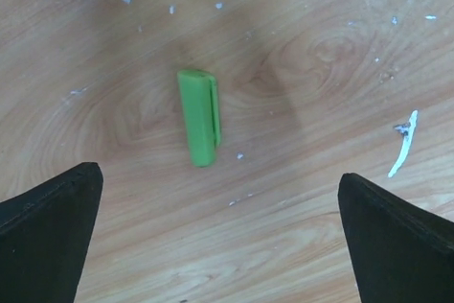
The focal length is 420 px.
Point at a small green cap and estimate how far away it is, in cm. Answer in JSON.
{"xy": [200, 117], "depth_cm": 16.8}
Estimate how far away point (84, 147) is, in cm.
18.4
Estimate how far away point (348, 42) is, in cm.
16.3
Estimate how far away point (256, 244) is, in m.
0.21
